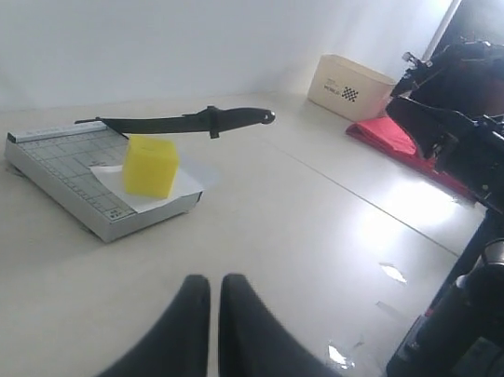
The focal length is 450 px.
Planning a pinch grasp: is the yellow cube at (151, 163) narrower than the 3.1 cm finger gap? no
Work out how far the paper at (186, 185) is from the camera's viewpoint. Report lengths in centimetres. 67.5 cm
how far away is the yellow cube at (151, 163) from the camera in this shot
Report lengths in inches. 23.3 in
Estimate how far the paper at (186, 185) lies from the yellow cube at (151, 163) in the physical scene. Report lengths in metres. 0.096 m
